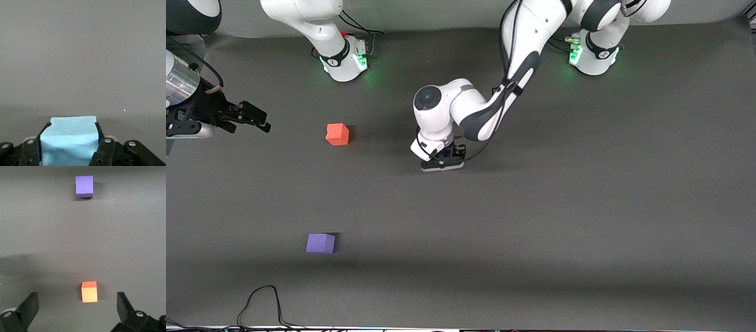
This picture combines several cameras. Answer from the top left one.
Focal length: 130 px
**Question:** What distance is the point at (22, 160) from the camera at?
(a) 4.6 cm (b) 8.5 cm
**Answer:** (b) 8.5 cm

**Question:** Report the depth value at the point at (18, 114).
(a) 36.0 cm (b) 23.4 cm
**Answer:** (b) 23.4 cm

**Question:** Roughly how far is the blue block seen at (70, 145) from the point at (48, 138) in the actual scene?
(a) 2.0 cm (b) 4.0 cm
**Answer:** (a) 2.0 cm

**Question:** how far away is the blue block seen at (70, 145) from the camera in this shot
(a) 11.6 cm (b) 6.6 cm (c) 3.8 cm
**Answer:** (a) 11.6 cm

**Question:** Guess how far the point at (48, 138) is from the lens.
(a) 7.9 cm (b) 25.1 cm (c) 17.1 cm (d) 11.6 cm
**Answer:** (d) 11.6 cm

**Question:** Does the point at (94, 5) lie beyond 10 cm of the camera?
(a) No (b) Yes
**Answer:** (b) Yes

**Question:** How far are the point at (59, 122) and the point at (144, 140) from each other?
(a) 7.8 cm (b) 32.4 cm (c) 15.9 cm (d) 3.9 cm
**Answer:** (c) 15.9 cm

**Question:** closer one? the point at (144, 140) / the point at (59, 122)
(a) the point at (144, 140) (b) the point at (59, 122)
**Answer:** (b) the point at (59, 122)

